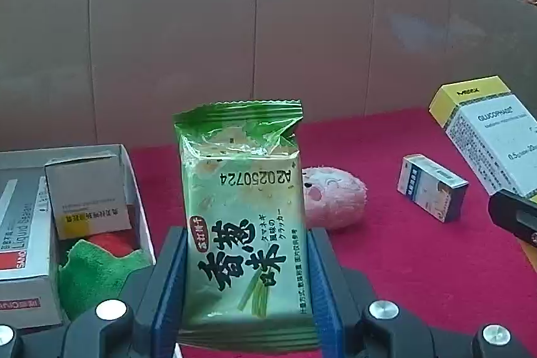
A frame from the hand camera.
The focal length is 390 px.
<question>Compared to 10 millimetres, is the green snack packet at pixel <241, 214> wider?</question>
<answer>yes</answer>
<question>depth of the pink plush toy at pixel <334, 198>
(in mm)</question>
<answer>279</answer>
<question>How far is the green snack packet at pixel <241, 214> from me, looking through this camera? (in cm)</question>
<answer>12.0</answer>
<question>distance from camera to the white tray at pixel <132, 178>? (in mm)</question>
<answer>286</answer>
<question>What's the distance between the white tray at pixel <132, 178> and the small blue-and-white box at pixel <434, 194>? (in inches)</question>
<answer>10.1</answer>
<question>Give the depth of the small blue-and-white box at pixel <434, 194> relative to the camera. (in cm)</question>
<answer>31.3</answer>
